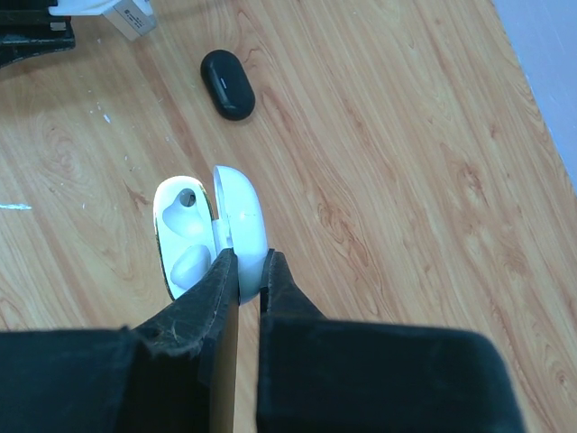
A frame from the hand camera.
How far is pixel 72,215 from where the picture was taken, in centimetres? 31.1 centimetres.
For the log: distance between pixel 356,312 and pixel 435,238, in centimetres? 12.7 centimetres.
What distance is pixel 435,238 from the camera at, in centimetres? 44.7 centimetres.
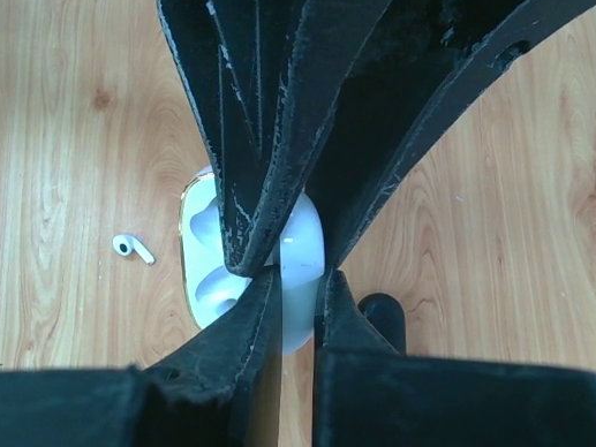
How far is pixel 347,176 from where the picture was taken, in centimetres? 13.0 centimetres.
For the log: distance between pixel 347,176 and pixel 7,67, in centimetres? 35.5 centimetres.
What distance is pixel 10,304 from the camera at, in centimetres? 34.5 centimetres.
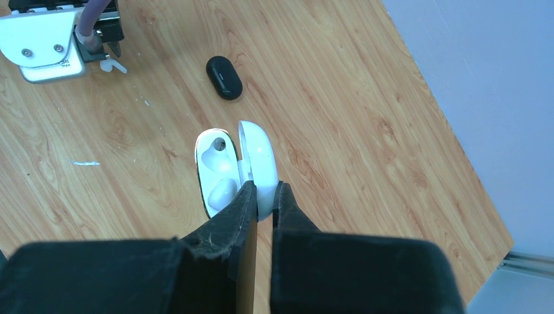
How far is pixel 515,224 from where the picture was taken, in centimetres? 56.9 centimetres.
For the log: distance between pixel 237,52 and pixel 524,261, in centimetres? 70.3 centimetres.
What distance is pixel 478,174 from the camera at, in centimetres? 57.9 centimetres.
